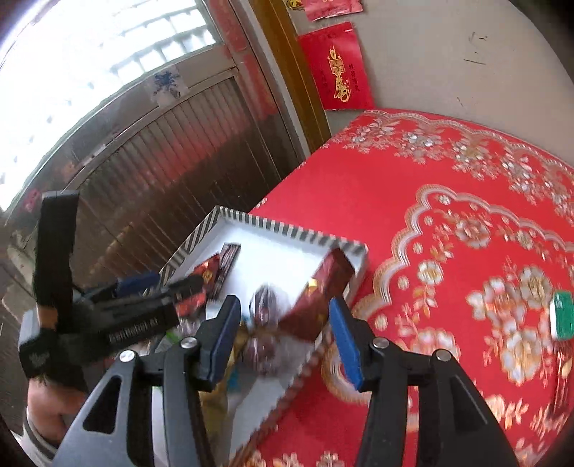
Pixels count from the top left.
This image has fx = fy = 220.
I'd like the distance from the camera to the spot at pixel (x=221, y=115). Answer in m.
About 0.448 meters
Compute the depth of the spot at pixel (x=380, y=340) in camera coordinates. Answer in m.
About 0.076 meters
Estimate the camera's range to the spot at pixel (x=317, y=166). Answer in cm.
About 36.3 centimeters
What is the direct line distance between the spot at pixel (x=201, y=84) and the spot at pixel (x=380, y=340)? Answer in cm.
About 54.2 centimeters
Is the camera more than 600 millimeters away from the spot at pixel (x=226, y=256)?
No
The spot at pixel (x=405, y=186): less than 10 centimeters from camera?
No
